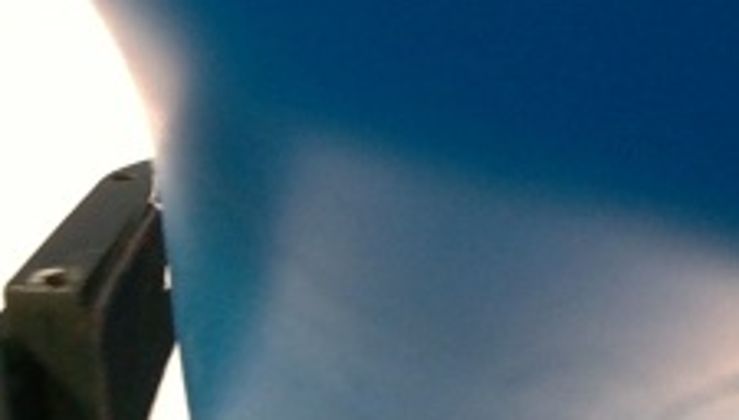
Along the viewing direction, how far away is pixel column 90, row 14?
Its depth is about 25.3cm.
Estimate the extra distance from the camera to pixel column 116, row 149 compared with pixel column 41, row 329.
Estimated 13.7cm.
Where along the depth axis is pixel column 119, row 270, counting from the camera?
About 7.6cm.
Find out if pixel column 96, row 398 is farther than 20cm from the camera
no
